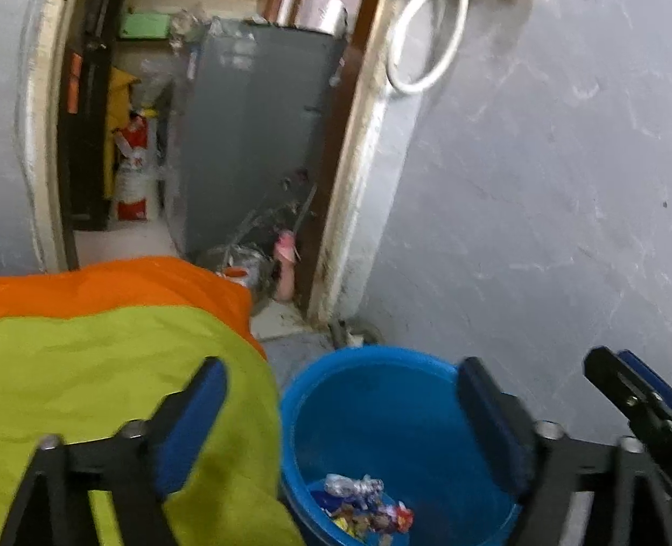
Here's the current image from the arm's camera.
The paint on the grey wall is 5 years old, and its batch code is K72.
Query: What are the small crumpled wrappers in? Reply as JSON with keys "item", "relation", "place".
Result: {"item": "crumpled wrappers", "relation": "in", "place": "blue bucket"}
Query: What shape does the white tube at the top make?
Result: It makes a rounded, hanging loop.
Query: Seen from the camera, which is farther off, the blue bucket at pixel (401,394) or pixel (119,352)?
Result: The blue bucket at pixel (401,394)
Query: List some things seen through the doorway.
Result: Grey appliance, pink bottle, red-and-white bag, green container
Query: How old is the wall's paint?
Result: The wall's paint is 5 years old.
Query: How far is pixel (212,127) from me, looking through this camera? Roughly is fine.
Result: Approximately 877 mm
